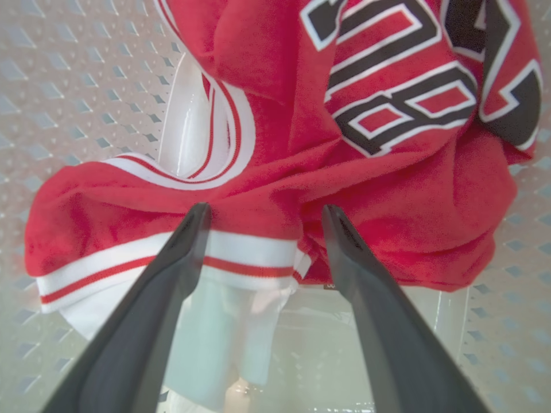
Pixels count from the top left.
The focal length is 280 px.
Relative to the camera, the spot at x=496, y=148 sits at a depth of 12 centimeters.
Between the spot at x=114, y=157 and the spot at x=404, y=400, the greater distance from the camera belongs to the spot at x=114, y=157.
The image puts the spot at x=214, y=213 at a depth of 11 centimeters.
